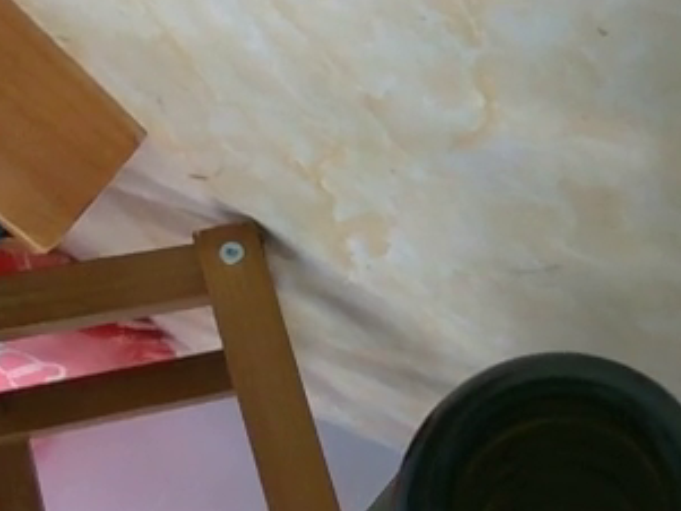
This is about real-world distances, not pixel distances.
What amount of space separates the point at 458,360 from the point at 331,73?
0.141 meters

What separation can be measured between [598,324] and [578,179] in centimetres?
6.4

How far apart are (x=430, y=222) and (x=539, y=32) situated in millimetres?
94

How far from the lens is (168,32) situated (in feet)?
0.859

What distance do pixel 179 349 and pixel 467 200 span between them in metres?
0.307

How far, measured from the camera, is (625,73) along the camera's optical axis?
0.174 metres

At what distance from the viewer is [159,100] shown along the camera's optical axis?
0.982 feet

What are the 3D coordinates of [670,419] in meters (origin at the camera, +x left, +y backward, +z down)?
(-0.031, -0.087, 0.015)

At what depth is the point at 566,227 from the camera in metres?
0.229

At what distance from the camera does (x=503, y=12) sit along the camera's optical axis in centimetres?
18.1

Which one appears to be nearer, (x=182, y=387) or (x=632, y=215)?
(x=632, y=215)

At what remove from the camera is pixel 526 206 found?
232 millimetres

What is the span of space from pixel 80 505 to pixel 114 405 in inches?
7.78

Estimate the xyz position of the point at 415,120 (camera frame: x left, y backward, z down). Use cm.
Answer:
(-1.8, -23.0, -3.1)

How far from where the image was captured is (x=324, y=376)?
0.445 metres

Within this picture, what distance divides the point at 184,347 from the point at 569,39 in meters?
0.375

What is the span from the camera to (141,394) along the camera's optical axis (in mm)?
431

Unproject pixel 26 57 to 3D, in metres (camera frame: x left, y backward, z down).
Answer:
(0.084, -0.301, -0.054)

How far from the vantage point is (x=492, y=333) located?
1.001 ft
